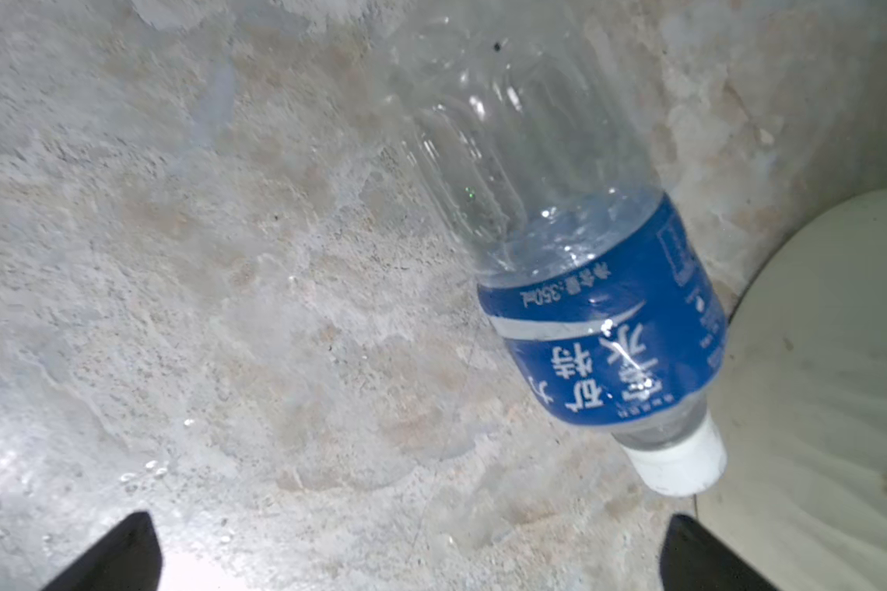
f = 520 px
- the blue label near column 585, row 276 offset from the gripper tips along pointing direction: 5.6cm.
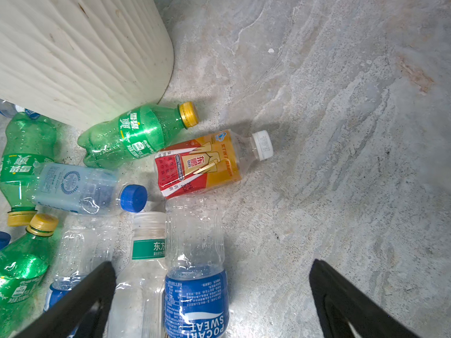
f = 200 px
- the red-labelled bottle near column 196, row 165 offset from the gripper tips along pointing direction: 12.4cm.
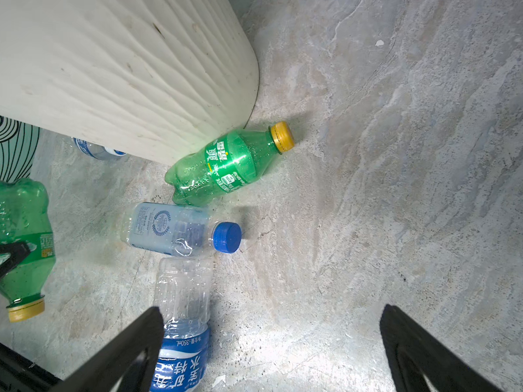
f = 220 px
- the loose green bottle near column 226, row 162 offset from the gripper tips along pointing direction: 16.1cm.
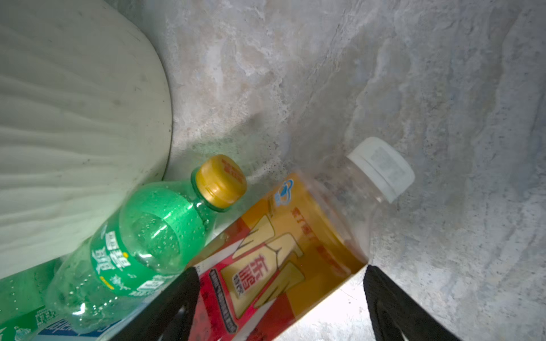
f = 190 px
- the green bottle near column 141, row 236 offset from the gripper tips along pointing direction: 1.9cm.
